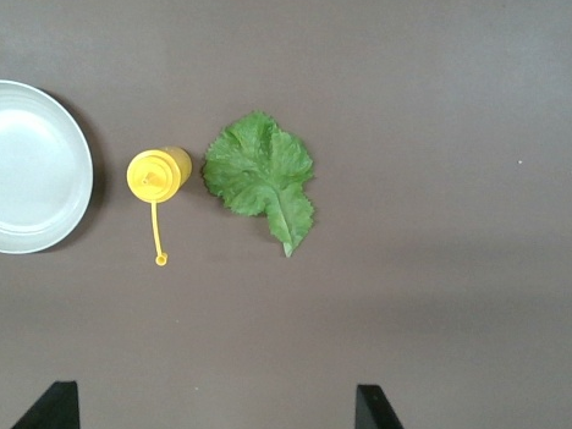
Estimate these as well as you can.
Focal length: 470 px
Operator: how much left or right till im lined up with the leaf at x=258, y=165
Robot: right by 0.022 m
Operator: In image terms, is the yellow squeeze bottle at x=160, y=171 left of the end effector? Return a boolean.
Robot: true
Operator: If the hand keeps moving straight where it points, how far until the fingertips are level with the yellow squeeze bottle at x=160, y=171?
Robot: about 0.257 m
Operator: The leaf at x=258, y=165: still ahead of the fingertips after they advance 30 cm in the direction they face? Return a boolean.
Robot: true
